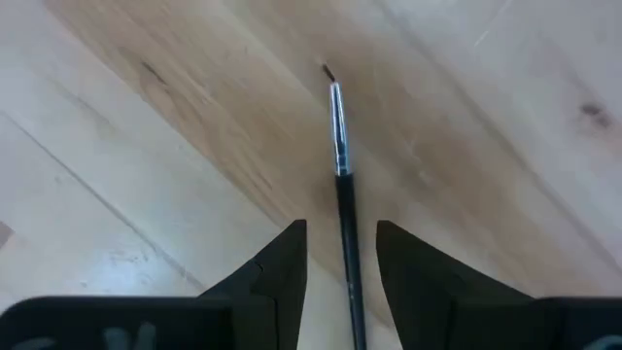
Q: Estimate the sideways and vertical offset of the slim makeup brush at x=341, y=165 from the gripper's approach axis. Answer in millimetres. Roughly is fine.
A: Left 1 mm; up 22 mm
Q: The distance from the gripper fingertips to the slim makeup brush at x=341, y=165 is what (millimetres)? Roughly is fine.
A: Approx. 22 mm
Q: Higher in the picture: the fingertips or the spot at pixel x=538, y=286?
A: The fingertips
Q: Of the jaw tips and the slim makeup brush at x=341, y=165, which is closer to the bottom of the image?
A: The jaw tips
